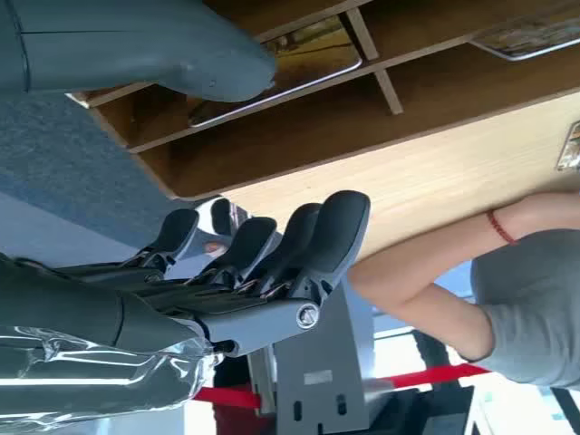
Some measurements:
[request] the depth at the point at <430, 128>?
[reply] 0.177 metres
[request] How far is the point at <530, 19> from where the picture was taken?
[reply] 0.152 metres
[request] Which of the point at <298, 44> and the point at <431, 317> is at the front, depth-wise?
[reply] the point at <298, 44>
[request] How far into the scene is the point at <500, 230>, counting from the camera?
[reply] 0.518 metres
[request] How far back from the lens is the point at <562, 359>?
[reply] 0.546 metres
